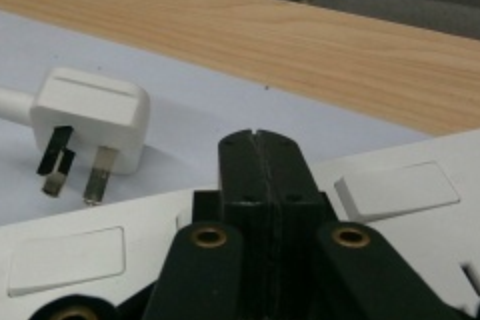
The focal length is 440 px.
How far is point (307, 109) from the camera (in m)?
0.17
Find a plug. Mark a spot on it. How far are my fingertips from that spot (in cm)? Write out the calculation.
Where the fingertips would meet: pixel (251, 165), depth ≈ 11.2 cm
Plug: pixel (89, 111), depth ≈ 13.3 cm
Forward = object depth - fingertip depth = 13.3 - 11.2 = 2.1 cm
Right of the fingertips ≈ -4.8 cm
Down from the fingertips ≈ -1.5 cm
Total distance = sqrt(forward^2 + right^2 + down^2) = sqrt(2.1^2 + (-4.8)^2 + (-1.5)^2) = 5.4 cm
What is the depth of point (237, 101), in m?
0.18
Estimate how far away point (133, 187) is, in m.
0.16
